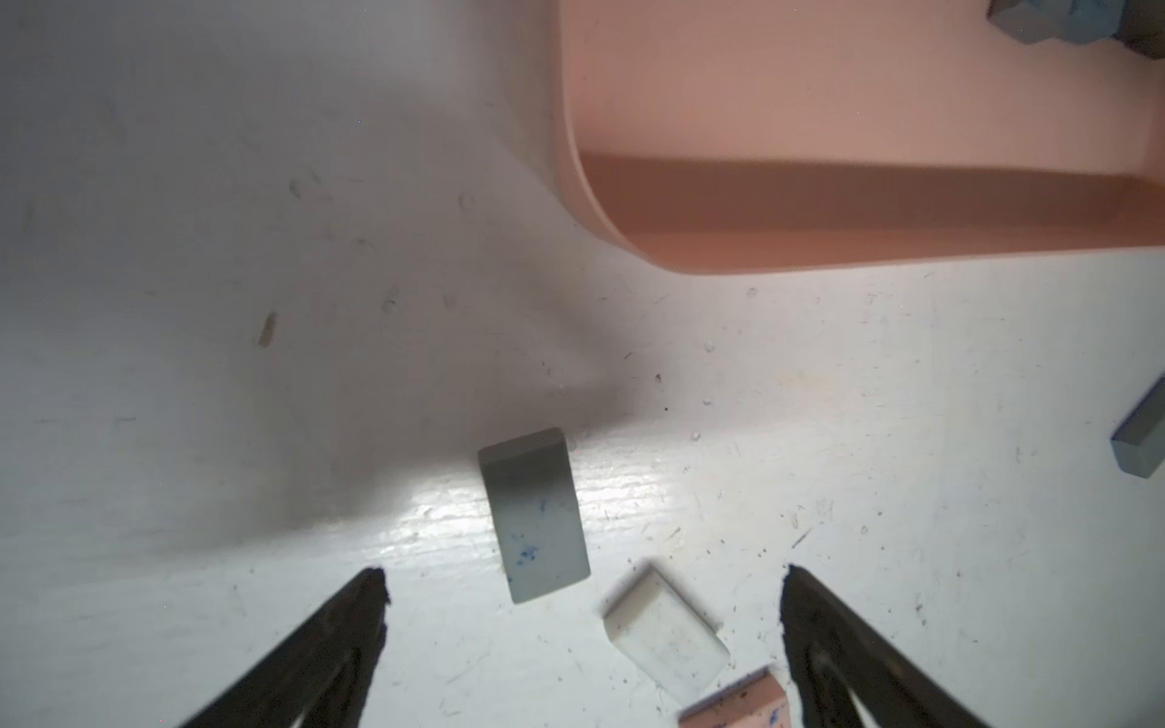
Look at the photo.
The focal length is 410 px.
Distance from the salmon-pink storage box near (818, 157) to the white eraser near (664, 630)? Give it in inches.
Approx. 6.0 inches
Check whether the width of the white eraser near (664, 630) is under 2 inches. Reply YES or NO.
YES
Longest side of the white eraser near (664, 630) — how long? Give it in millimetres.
Approx. 48 millimetres
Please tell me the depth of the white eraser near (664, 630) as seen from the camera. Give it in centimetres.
Approx. 13.8 centimetres
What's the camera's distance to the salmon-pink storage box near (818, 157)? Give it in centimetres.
Approx. 12.7 centimetres
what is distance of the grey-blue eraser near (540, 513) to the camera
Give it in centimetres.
Approx. 11.8 centimetres
